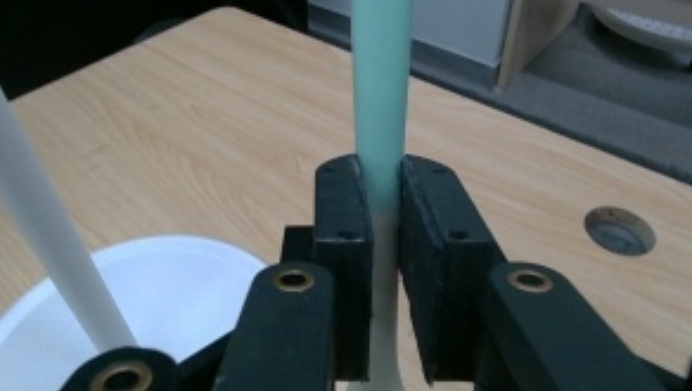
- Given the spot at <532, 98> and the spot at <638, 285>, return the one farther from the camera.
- The spot at <532, 98>
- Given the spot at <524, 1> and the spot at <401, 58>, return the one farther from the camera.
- The spot at <524, 1>
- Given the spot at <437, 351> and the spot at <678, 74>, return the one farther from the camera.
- The spot at <678, 74>
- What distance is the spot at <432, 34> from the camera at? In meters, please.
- 1.61 m
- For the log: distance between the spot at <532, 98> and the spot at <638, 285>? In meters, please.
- 1.30 m
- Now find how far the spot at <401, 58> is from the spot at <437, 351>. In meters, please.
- 0.05 m
